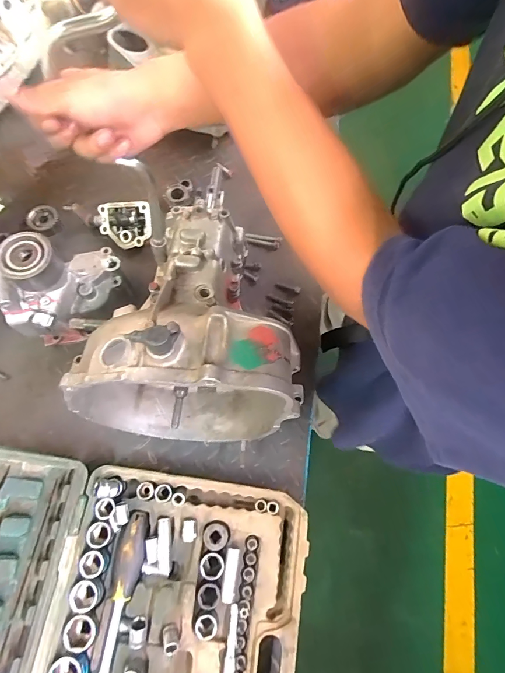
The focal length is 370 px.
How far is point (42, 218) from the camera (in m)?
0.71
